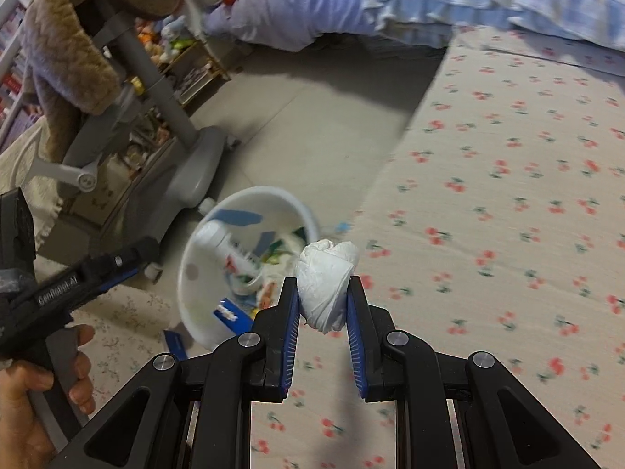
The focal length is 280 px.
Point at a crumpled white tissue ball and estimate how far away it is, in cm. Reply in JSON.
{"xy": [326, 281], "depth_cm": 11.0}
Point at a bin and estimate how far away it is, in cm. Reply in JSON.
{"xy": [197, 295], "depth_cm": 30.8}
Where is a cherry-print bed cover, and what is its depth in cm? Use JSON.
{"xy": [527, 235], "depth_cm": 15.8}
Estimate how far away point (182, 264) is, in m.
0.309
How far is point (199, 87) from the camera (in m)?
1.370
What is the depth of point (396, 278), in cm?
19.1
